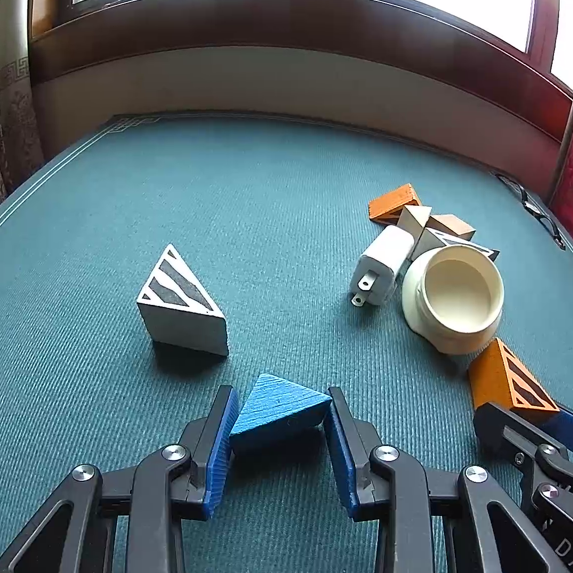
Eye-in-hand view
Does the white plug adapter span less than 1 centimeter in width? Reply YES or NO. NO.
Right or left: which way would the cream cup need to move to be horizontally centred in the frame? left
